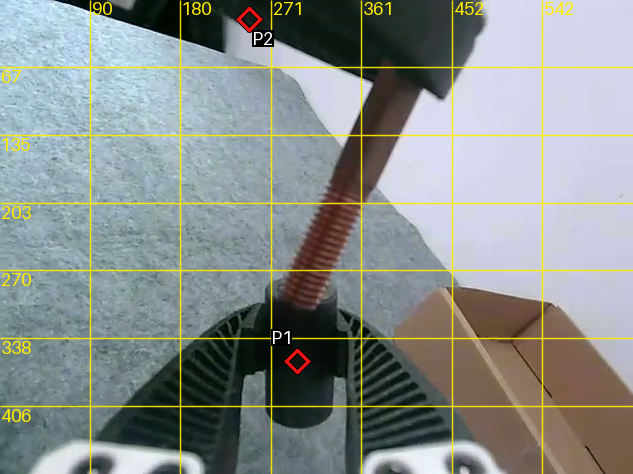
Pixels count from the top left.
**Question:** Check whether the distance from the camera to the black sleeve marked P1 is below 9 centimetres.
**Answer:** no

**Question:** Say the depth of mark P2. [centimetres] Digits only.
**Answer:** 10.5

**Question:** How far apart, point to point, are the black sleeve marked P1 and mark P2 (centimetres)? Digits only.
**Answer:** 8.6

